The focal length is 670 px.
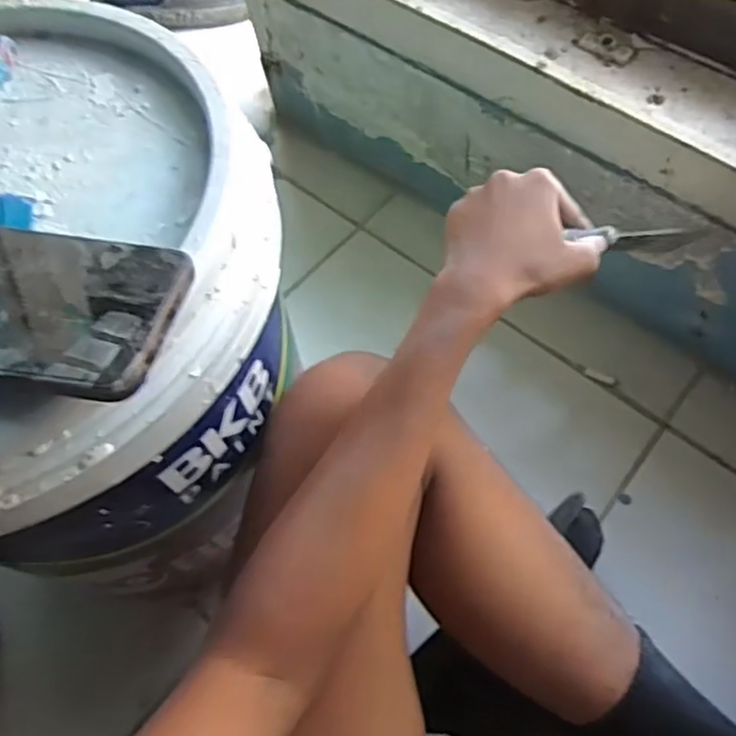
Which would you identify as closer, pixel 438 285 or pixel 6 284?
pixel 6 284

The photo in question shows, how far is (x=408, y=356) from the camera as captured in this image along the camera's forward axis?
1.306ft

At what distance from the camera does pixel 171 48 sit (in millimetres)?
365

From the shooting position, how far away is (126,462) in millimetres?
330

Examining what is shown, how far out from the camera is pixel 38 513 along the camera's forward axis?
32.5 centimetres

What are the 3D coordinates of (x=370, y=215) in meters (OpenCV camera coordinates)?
(0.006, -0.183, 0.777)

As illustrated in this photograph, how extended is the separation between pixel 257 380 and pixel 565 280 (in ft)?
0.65

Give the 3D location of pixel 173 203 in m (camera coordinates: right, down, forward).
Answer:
(-0.096, -0.085, 0.340)

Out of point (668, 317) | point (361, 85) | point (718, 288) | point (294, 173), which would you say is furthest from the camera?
point (294, 173)

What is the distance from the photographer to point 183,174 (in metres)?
0.35

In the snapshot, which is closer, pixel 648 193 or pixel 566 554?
pixel 566 554

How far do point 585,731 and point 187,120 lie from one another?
460 mm

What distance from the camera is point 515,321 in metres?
0.69

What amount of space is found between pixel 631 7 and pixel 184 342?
1.553ft

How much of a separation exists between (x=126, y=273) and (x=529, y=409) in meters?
0.47

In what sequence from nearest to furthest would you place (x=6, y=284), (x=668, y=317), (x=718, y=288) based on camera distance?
(x=6, y=284) < (x=718, y=288) < (x=668, y=317)

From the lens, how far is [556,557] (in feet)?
1.47

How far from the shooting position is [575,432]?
656 millimetres

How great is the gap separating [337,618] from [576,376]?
0.39m

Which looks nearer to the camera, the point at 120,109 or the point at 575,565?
the point at 120,109

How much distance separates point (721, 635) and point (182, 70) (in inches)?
23.36

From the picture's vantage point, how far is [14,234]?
0.30 metres

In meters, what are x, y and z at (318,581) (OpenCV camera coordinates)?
(-0.024, 0.111, 0.371)
